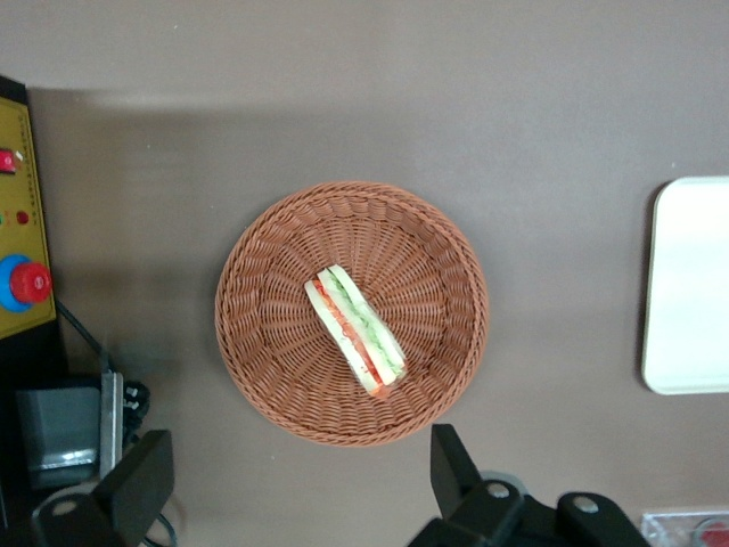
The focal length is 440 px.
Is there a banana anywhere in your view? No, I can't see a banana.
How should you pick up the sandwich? I should grip it gently across its sides so the filling isn't squashed or pushed out.
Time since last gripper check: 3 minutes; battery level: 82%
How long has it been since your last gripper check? It has been 3 minutes since my last gripper check.
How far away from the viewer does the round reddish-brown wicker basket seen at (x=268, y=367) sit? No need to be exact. 52 centimetres
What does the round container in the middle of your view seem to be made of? Woven wicker.
